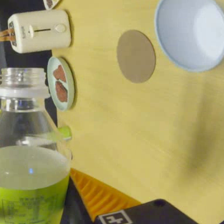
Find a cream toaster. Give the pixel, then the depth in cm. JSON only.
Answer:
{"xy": [40, 30], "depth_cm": 43.1}

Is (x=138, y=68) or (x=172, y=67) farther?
(x=138, y=68)

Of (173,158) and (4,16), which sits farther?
(4,16)

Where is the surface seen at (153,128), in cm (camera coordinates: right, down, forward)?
(7.6, 3.3, 32.9)

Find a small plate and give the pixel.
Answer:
(61,83)

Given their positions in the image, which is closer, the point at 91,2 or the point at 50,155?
the point at 50,155

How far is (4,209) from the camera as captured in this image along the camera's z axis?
3.26 inches

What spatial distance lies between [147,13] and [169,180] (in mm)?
297

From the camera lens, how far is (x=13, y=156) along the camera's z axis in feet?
0.28

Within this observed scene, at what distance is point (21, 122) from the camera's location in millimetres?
93

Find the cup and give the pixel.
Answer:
[192, 30]

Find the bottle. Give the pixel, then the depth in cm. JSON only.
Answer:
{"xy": [23, 171], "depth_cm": 8.5}

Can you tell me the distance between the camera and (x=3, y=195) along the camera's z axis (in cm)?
8.1

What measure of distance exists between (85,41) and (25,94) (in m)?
0.43

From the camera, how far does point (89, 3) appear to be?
1.303 ft

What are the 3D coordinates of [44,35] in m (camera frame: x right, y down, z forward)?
(-0.167, -0.235, 0.443)

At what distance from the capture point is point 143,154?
0.36 meters

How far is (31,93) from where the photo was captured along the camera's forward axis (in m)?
0.09

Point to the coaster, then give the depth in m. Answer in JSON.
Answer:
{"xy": [136, 55], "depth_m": 0.332}

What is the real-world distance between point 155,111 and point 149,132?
4.6 centimetres

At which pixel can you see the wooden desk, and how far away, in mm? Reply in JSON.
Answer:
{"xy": [171, 141], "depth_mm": 284}

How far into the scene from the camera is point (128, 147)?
408 millimetres

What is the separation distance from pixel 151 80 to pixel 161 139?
0.11m
